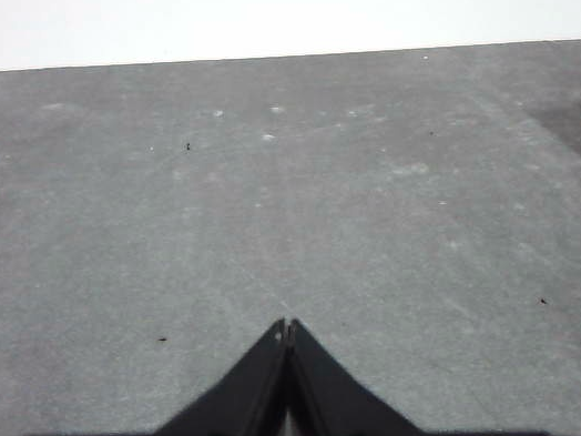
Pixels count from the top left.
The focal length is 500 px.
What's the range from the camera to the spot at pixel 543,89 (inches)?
23.2 in, roughly.

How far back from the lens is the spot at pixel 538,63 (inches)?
About 26.1 in from the camera.

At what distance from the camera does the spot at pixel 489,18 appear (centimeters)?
73.6 cm, roughly.

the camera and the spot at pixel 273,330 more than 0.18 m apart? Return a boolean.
False

